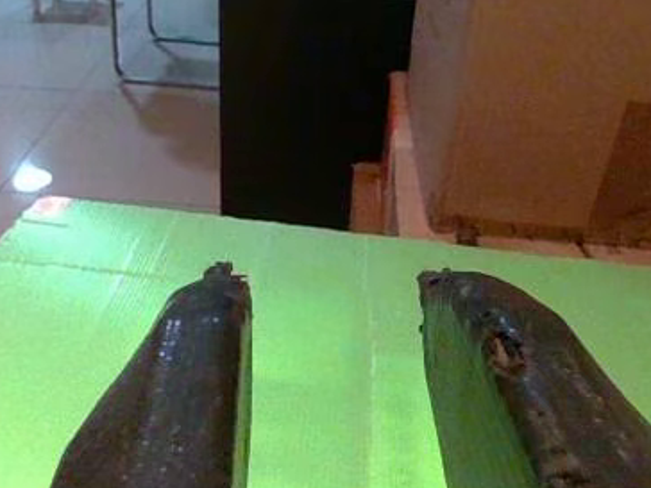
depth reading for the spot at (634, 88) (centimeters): 57.4
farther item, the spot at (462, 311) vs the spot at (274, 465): spot at (274, 465)
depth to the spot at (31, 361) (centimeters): 35.1
